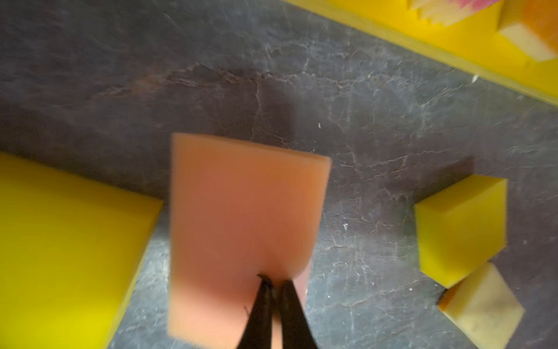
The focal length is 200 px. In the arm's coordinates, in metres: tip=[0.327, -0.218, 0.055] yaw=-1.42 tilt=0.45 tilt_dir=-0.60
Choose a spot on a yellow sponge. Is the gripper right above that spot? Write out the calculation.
Yellow sponge: pixel (479, 304)
Going straight down, the gripper lands at: (275, 287)
Error right in the picture ≈ 0.236 m
Error up in the picture ≈ -0.093 m
Picture right, in the arm's axes = (cos(yaw), sin(yaw)) = (cos(-1.42), sin(-1.42)) = (0.150, -0.989)
Picture up, in the arm's axes = (-sin(yaw), cos(yaw)) = (0.989, 0.150)
Move = error right × picture right + error up × picture up = 0.236 × (0.150, -0.989) + (-0.093) × (0.989, 0.150) = (-0.057, -0.247) m
Target = tip + move = (0.327, -0.218) + (-0.057, -0.247) = (0.270, -0.465) m
Distance to move = √((-0.057)² + (-0.247)²) = 0.253 m
Lined up (within 0.02 m)? 0.253 ≥ 0.02, so no
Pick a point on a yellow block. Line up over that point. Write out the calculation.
Yellow block: pixel (460, 217)
Going straight down, the gripper lands at: (275, 287)
Error right in the picture ≈ 0.172 m
Error up in the picture ≈ 0.006 m
Picture right, in the arm's axes = (cos(yaw), sin(yaw)) = (cos(-1.42), sin(-1.42)) = (0.150, -0.989)
Picture up, in the arm's axes = (-sin(yaw), cos(yaw)) = (0.989, 0.150)
Move = error right × picture right + error up × picture up = 0.172 × (0.150, -0.989) + 0.006 × (0.989, 0.150) = (0.032, -0.169) m
Target = tip + move = (0.327, -0.218) + (0.032, -0.169) = (0.359, -0.387) m
Distance to move = √(0.032² + (-0.169)²) = 0.172 m
Lined up before moving (within 0.02 m)? 0.172 ≥ 0.02, so no
